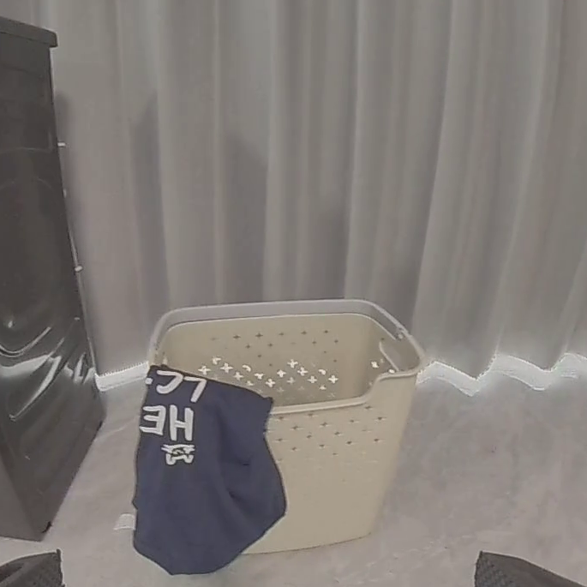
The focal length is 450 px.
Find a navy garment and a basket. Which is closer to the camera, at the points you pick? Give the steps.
Navy garment: pixel (207, 474), depth: about 51.9 cm
Basket: pixel (333, 364), depth: about 81.9 cm
Depths: 51.9 < 81.9
Closer to the camera: navy garment
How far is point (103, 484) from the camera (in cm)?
84.6
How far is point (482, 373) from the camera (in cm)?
113.5
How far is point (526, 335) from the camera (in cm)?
113.3
